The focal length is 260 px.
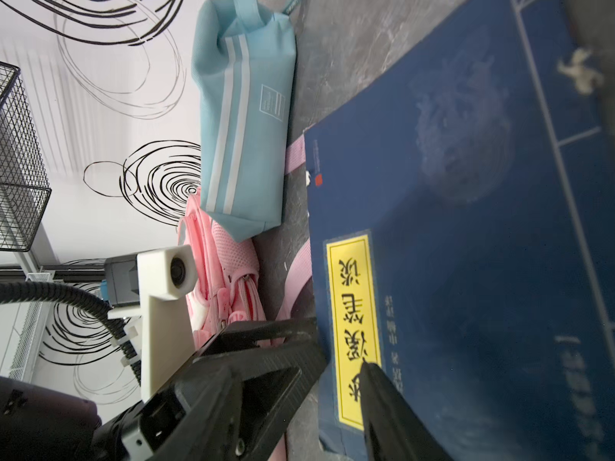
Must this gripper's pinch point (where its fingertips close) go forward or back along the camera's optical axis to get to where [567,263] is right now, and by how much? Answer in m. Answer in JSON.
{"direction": "back", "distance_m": 0.020}

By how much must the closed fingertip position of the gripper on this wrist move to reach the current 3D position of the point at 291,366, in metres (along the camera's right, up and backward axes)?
(-0.005, -0.019, -0.046)

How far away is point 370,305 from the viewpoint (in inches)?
4.98

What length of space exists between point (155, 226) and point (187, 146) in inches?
12.76

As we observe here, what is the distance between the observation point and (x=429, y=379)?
102 millimetres

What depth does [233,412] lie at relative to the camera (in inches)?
3.29

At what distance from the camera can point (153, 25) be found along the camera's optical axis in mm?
415

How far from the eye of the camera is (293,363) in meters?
0.140

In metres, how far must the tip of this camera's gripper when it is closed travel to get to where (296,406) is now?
0.060

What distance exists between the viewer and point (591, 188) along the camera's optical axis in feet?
0.237

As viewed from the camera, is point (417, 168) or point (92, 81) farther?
point (92, 81)

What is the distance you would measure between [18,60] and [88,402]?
546 millimetres

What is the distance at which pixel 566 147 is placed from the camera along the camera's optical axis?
0.252 ft

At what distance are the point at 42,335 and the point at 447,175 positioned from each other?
1100 millimetres

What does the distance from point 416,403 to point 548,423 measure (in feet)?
0.133

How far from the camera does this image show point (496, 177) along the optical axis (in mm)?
90

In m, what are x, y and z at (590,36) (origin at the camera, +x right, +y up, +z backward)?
(0.084, 0.054, -0.080)

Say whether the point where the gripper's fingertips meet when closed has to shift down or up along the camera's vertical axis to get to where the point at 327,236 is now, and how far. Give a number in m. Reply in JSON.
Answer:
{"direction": "up", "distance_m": 0.046}

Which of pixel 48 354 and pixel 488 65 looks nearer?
pixel 488 65

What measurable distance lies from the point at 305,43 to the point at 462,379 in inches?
10.51

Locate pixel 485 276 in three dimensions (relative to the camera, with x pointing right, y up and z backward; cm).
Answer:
(6.0, -1.5, -9.0)

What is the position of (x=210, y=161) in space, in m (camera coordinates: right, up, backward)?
(-0.081, 0.053, -0.208)

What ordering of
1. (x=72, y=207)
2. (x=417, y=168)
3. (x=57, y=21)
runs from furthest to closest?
1. (x=72, y=207)
2. (x=57, y=21)
3. (x=417, y=168)

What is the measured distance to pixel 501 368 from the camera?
85mm

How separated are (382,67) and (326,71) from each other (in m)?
0.066

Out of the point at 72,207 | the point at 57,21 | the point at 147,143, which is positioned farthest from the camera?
the point at 72,207

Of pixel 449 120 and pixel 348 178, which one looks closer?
pixel 449 120
